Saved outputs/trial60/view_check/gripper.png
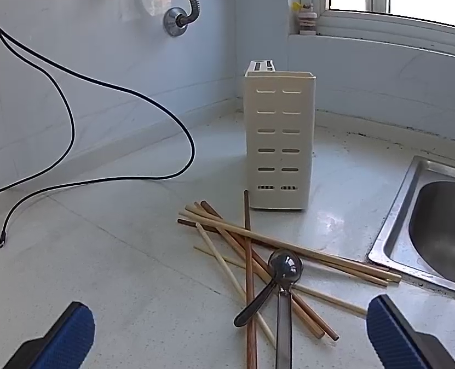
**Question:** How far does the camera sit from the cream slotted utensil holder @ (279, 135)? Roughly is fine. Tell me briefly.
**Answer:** 0.38 m, roughly.

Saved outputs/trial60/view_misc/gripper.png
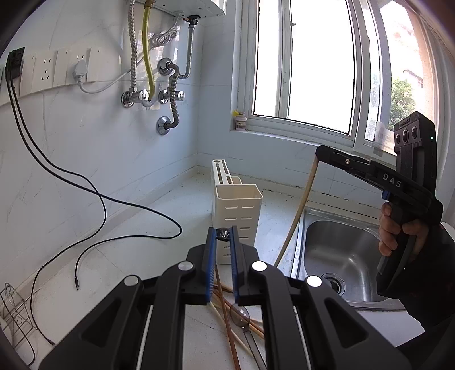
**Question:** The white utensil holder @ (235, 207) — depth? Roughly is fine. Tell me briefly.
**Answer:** 0.29 m from the camera.

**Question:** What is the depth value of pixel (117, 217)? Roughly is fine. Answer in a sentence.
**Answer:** I'd estimate 0.44 m.

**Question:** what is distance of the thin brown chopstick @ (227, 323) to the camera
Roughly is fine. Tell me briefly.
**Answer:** Roughly 0.23 m.

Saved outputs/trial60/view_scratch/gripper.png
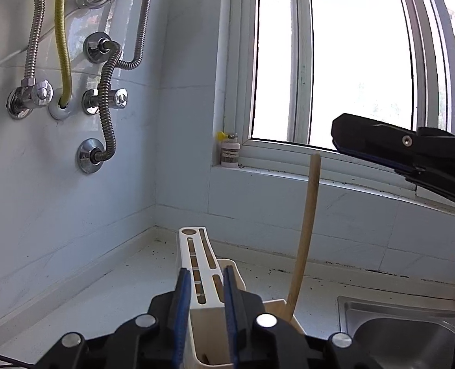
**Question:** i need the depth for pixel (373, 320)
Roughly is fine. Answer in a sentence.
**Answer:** Its depth is about 0.37 m.

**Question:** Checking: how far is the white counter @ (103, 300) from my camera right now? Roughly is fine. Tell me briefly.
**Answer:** Depth: 0.35 m.

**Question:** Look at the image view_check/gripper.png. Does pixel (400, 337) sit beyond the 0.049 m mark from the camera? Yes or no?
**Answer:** yes

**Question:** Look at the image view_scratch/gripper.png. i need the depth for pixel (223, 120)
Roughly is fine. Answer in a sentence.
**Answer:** I'd estimate 0.59 m.

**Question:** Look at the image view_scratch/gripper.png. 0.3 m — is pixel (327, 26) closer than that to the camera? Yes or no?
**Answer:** no

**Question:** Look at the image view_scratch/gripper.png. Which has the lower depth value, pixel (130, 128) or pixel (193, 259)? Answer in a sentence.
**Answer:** Pixel (193, 259) is closer.

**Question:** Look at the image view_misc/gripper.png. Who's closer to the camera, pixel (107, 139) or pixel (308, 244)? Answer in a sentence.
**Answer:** Pixel (107, 139) is in front.

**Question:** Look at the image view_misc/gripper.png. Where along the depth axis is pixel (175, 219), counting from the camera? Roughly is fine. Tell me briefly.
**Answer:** Somewhere near 0.49 m.

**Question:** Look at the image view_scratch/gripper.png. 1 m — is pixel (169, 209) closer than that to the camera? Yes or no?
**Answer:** yes

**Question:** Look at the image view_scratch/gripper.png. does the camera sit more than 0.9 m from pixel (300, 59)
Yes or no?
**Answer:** no

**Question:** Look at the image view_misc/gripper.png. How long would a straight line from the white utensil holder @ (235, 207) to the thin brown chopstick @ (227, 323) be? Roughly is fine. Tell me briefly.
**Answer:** Just about 0.20 m.

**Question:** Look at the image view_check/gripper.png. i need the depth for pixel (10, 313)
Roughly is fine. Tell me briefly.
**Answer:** Depth: 0.26 m.

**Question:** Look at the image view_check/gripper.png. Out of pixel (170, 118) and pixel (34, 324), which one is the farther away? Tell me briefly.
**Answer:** Looks like pixel (170, 118).

